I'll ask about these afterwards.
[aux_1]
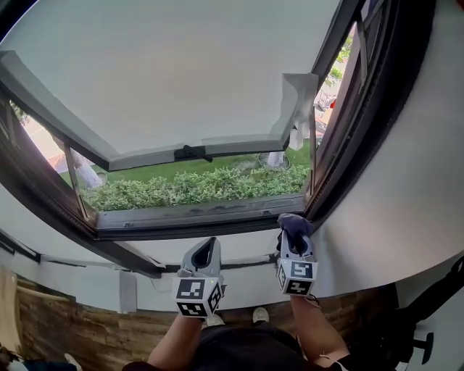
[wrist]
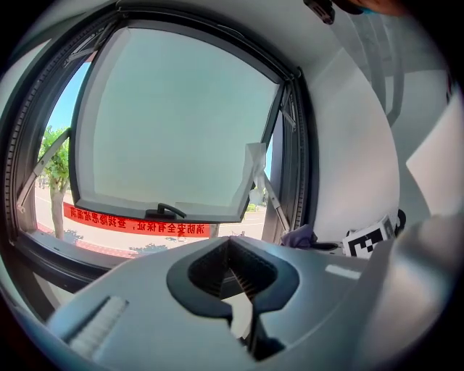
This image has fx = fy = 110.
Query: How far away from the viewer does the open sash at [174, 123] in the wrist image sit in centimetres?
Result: 33.9 cm
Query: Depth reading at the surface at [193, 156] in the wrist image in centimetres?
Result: 40.8 cm
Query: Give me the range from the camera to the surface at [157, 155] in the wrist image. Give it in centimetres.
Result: 34.8 cm
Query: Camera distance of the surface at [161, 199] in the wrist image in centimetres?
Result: 40.2 cm
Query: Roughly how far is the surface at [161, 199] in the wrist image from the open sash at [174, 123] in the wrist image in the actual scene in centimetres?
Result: 30.0 cm
